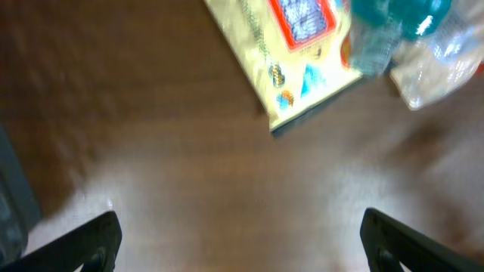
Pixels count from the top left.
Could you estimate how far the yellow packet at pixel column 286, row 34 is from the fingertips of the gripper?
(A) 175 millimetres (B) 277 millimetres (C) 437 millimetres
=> A
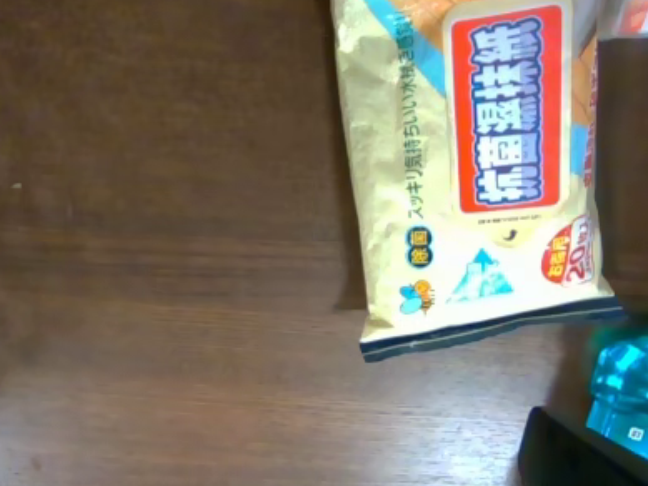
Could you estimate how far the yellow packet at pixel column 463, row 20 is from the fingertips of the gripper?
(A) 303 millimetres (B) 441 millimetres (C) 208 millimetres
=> C
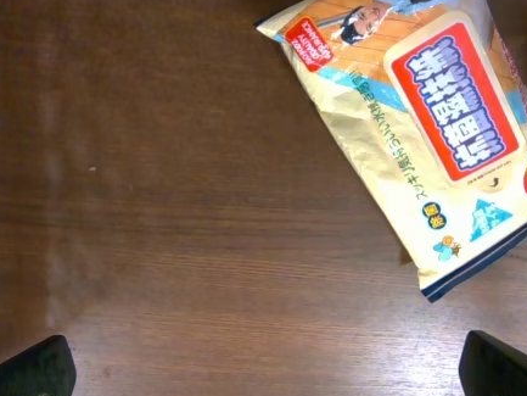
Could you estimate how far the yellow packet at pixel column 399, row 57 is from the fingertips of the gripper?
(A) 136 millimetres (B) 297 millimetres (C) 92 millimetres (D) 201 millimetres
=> D
